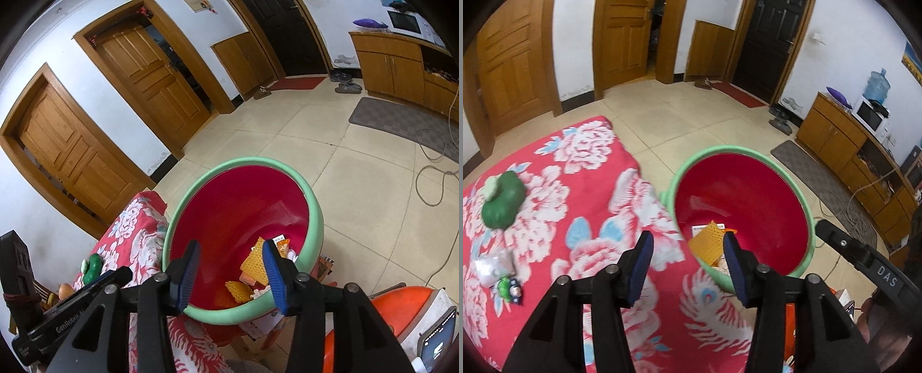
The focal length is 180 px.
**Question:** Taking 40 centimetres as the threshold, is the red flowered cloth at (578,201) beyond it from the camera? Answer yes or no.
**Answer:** No.

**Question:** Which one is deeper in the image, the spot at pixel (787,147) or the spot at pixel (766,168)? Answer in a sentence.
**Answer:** My answer is the spot at pixel (787,147).

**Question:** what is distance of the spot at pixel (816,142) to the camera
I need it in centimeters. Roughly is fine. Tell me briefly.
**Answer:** 130 centimetres from the camera.

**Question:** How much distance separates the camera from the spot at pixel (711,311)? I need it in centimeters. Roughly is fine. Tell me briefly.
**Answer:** About 14 centimetres.

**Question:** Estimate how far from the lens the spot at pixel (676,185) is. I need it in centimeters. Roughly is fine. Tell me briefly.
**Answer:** Maybe 25 centimetres.

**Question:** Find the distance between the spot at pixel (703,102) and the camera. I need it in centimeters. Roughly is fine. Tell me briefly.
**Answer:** About 166 centimetres.

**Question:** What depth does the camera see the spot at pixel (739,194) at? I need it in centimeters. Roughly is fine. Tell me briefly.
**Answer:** About 37 centimetres.

